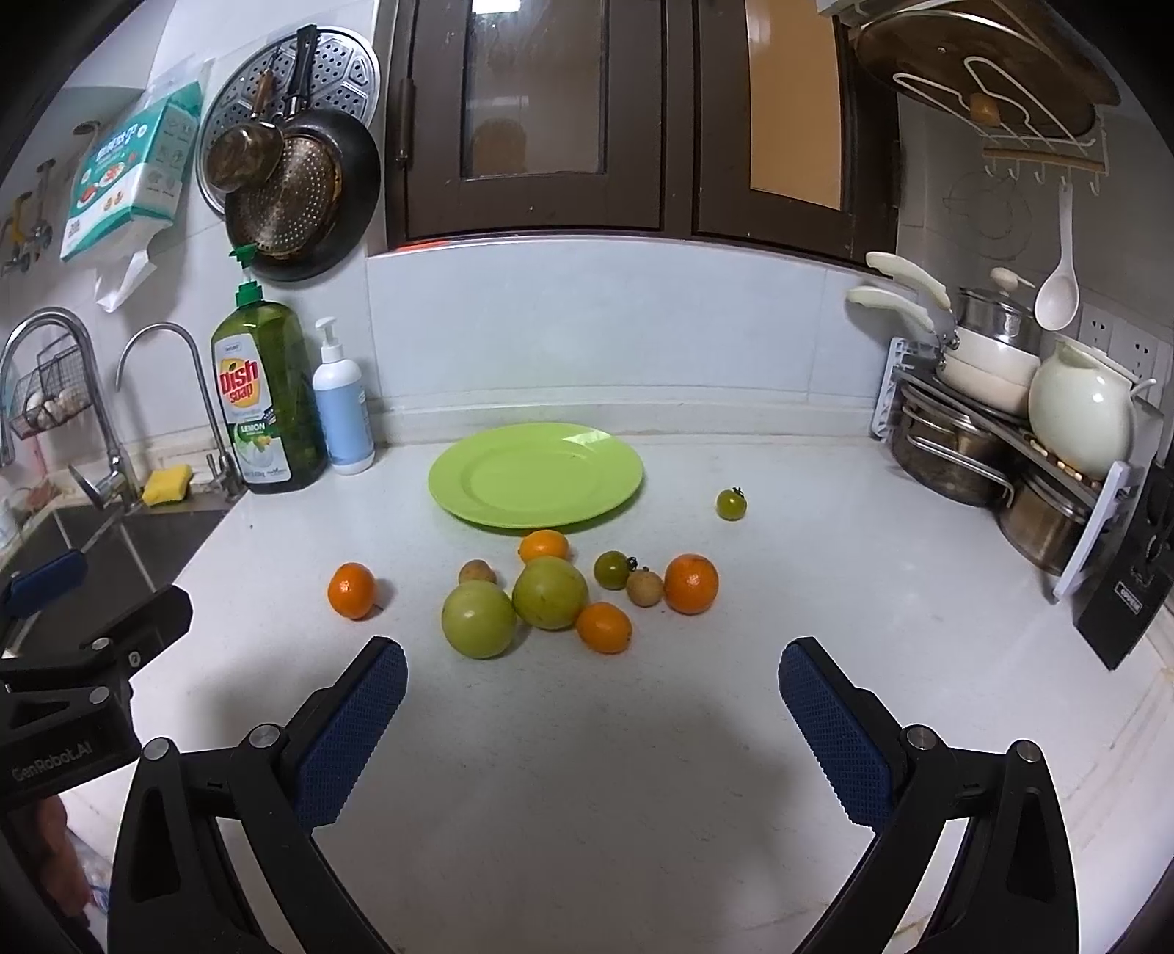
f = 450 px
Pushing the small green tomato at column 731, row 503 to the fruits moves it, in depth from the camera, closer
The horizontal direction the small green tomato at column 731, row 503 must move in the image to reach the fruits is left.
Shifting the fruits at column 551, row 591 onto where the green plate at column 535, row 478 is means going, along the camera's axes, 0.034 metres to the left, 0.081 metres up and 0.189 metres forward.
